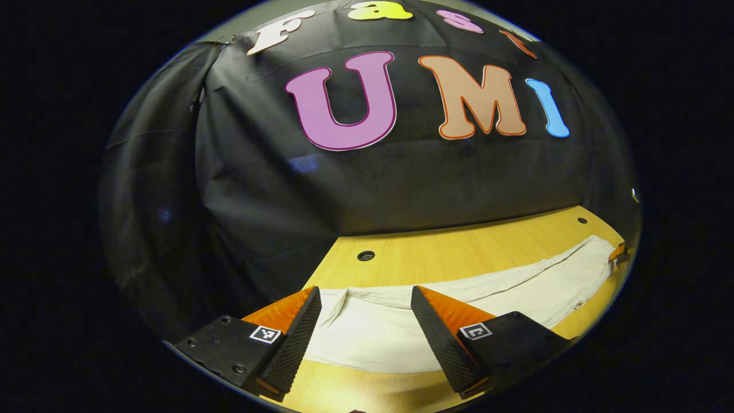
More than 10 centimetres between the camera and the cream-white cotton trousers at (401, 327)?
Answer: Yep.
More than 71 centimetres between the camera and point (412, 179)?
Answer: Nope.
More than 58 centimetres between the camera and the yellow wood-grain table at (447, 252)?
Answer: Nope.
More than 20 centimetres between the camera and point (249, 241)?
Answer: Yep.
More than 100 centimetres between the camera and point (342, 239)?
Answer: Nope.
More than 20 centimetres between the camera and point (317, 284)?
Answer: Yep.
